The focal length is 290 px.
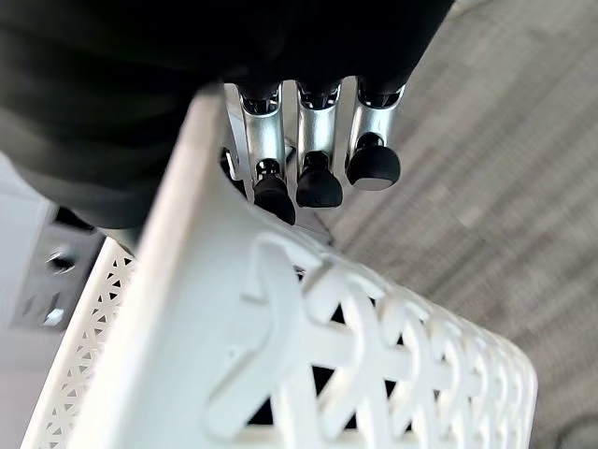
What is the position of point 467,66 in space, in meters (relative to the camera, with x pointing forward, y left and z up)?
(0.872, -0.540, 0.509)

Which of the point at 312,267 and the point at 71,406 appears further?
the point at 71,406

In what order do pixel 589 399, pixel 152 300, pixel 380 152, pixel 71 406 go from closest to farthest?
pixel 152 300 < pixel 380 152 < pixel 71 406 < pixel 589 399

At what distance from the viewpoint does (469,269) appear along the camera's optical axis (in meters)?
0.745

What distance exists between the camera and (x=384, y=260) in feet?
3.094

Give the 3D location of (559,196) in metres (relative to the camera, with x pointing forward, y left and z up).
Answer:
(0.637, -0.594, 0.092)

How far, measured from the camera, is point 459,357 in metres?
0.108

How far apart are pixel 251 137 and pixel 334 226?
2.898 ft

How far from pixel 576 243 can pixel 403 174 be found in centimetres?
47.6

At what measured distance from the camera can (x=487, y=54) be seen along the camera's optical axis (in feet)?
2.732

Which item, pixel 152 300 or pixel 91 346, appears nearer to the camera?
pixel 152 300

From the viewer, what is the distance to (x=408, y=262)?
87.7cm

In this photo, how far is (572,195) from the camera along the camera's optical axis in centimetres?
62.0

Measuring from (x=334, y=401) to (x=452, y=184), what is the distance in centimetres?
91.2

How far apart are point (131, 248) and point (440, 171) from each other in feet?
3.140

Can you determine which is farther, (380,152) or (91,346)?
(91,346)

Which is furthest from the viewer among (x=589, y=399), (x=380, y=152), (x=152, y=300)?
(x=589, y=399)

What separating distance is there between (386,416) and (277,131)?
0.105 meters

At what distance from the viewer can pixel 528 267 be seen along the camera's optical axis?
651 mm

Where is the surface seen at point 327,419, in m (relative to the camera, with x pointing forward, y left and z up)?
(0.060, -0.009, -0.037)

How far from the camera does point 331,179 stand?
0.433 ft

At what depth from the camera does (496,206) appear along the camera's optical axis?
2.397 feet
